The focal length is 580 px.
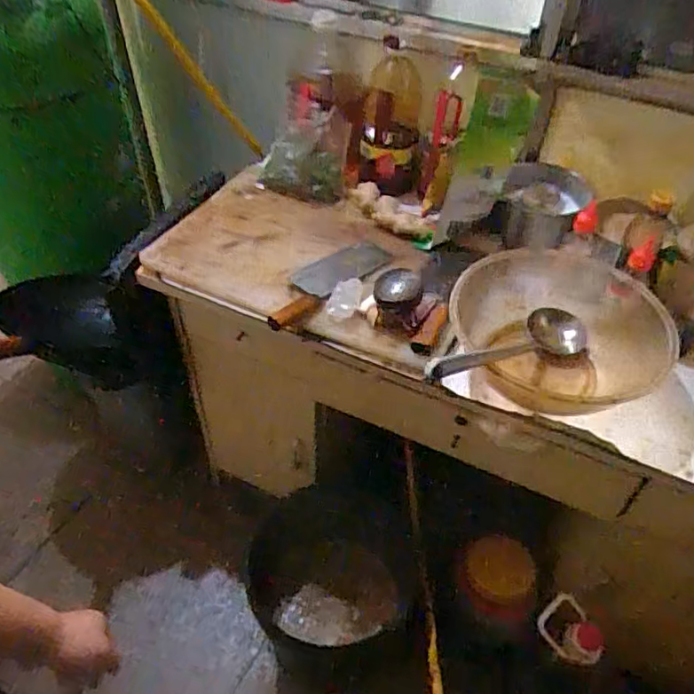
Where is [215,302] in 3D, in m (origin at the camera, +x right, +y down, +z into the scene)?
(-0.219, -0.074, 0.963)

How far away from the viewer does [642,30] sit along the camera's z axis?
1012 millimetres

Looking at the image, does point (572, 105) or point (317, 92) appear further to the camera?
point (317, 92)

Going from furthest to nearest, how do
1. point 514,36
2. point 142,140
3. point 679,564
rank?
point 142,140 → point 514,36 → point 679,564

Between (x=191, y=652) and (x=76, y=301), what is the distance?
0.868 metres

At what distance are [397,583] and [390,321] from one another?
70.0 centimetres

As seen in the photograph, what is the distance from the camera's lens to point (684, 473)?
2.503ft

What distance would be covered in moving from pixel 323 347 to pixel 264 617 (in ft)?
2.618

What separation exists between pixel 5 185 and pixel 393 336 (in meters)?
1.037

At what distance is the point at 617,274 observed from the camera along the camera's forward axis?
0.901 metres

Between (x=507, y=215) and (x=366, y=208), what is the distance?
0.865 ft

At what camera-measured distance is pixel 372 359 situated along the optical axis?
34.82 inches

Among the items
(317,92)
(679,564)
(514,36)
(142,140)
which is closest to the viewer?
(679,564)

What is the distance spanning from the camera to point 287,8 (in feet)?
3.567

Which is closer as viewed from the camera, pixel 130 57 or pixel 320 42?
pixel 320 42

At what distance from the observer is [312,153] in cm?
111.2

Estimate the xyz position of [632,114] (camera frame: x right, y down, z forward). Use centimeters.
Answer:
(49.5, -40.4, 100.7)

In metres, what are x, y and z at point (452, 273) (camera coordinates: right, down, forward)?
(0.168, -0.117, 0.926)

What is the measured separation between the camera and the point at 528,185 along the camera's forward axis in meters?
1.147

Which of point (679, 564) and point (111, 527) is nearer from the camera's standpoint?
point (679, 564)

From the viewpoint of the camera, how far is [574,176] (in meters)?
1.087

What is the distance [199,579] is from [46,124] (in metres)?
1.131

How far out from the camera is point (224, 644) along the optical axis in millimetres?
1340
